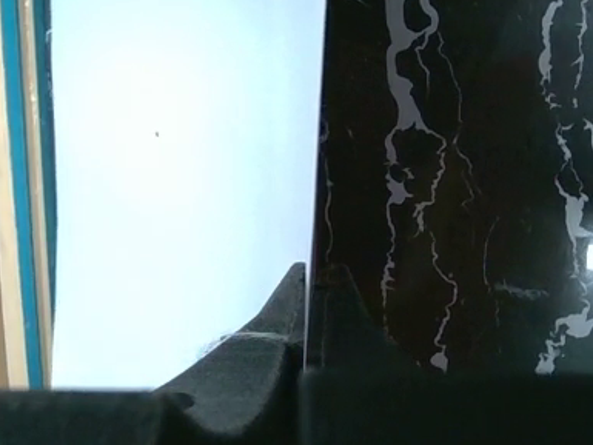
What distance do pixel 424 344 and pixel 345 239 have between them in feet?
0.170

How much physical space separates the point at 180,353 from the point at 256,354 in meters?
0.248

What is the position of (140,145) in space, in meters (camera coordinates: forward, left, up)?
(0.307, 0.069, 0.035)

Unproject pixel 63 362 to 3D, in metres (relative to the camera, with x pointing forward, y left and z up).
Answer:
(0.373, 0.124, -0.075)

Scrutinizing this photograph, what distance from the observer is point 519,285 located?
23.7 cm

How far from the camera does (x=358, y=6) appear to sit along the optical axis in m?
0.241

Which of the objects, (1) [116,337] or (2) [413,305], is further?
(1) [116,337]

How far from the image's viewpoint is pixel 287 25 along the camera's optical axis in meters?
0.256

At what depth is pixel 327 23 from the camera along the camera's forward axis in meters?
0.248

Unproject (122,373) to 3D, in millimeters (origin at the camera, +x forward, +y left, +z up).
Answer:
(354, 88, -77)

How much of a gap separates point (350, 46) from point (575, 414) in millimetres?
227

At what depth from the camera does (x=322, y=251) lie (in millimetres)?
274

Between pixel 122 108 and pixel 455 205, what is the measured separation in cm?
15.8

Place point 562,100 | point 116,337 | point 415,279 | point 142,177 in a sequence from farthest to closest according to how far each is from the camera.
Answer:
1. point 116,337
2. point 142,177
3. point 415,279
4. point 562,100

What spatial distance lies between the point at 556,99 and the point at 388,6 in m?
0.068

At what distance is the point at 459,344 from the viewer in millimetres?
255

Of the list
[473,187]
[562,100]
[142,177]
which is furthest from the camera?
[142,177]

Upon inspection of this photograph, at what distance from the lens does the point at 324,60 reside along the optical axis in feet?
0.828

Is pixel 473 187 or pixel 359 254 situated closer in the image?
pixel 473 187

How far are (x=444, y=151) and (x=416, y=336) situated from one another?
0.248 feet

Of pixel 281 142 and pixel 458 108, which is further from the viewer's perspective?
pixel 281 142

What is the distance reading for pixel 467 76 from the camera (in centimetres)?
22.7

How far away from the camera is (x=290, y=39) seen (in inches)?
10.10
